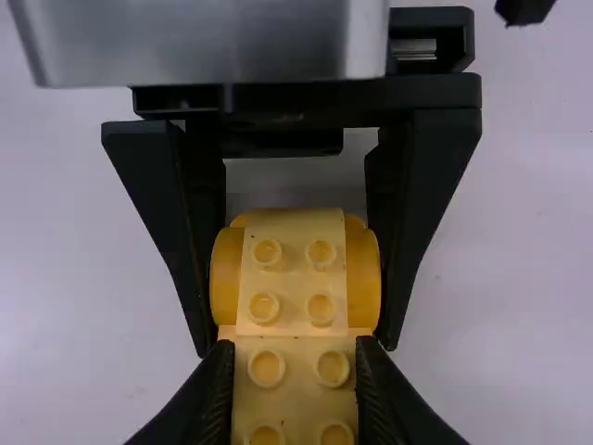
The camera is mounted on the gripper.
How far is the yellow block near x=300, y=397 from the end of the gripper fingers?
~1 cm
